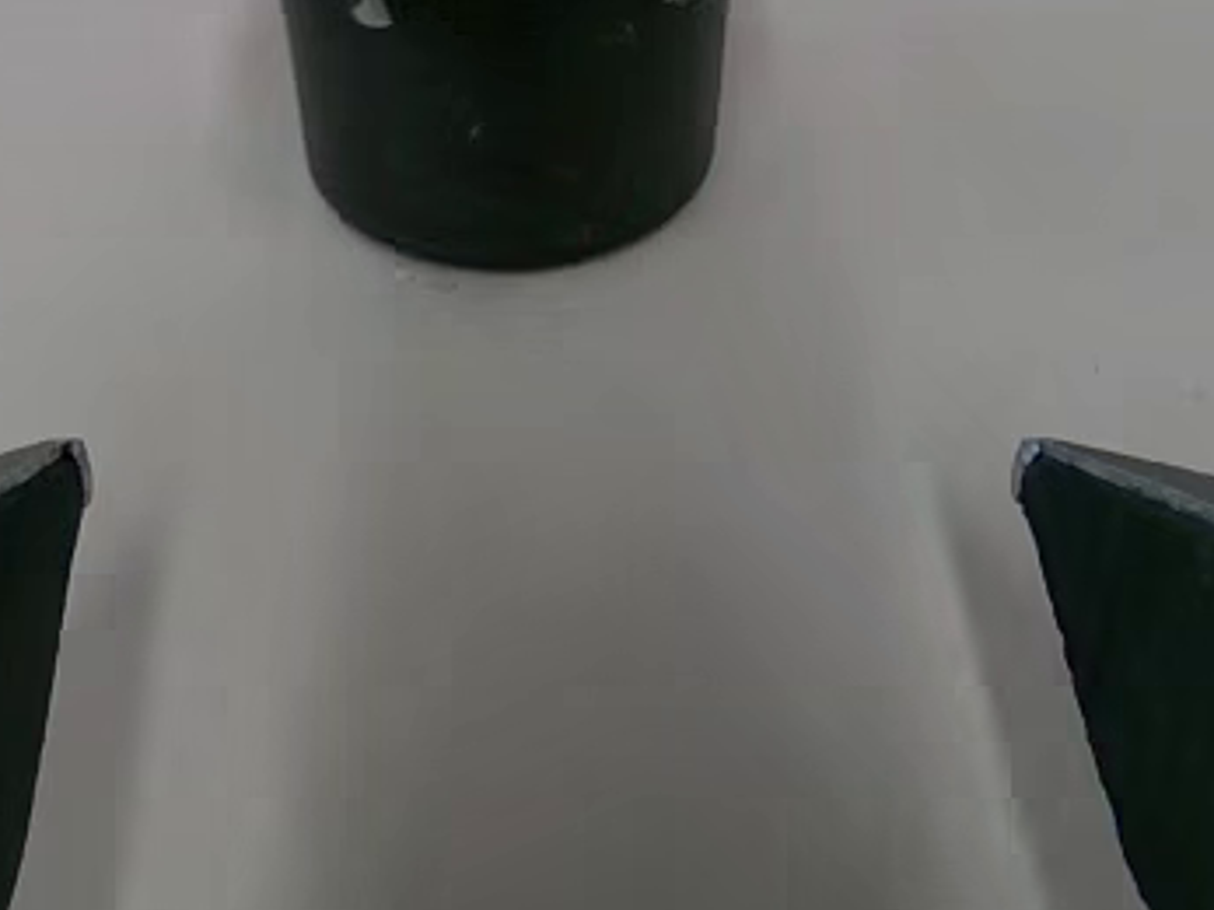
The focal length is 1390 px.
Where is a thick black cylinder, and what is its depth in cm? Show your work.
Pixel: (509, 117)
Edges: (304, 96), (716, 120)
Size in pixels = sqrt((716 - 304)^2 + (120 - 96)^2) = 413 px
Actual size ≈ 4.3 cm
Distance = focal length * actual size / size in pixels = 1390 * 4.3 / 413 = 14.5 cm
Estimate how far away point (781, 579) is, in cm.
11.8
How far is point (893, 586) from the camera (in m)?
0.117
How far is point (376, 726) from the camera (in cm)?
11.2
